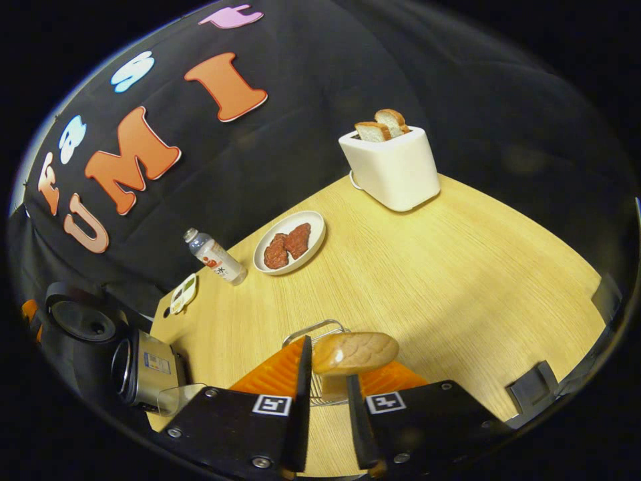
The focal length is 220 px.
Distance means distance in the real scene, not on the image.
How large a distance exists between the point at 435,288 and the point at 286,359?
8.87 inches

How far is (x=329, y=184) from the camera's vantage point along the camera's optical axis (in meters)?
0.68

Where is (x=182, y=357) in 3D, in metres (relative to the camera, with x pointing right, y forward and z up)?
(-0.345, 0.375, -0.326)

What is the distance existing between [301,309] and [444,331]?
0.751 feet

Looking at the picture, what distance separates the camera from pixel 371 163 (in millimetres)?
347

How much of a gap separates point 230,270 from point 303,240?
0.19m

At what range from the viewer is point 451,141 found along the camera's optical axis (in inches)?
21.59

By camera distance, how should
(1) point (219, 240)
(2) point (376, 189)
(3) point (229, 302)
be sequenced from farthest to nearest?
1. (1) point (219, 240)
2. (3) point (229, 302)
3. (2) point (376, 189)

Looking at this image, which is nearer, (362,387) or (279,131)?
(362,387)

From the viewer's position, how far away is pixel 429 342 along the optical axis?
0.659 feet

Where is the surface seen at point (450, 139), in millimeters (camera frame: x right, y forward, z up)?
(432, 545, 387)

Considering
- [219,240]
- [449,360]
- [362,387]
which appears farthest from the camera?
[219,240]

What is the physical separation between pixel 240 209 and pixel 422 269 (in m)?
0.58

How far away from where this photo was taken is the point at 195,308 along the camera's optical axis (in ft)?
1.74

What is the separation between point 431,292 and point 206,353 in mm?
465

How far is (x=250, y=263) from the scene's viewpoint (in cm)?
55.0

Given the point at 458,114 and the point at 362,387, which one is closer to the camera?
the point at 362,387

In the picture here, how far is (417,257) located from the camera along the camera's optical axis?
30.4 centimetres

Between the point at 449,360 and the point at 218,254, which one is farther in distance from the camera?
the point at 218,254

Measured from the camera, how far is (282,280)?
429 mm

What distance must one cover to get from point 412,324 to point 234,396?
0.23 metres

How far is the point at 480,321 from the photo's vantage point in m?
0.18

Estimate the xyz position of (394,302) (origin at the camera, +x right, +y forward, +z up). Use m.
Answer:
(0.101, 0.269, -0.095)
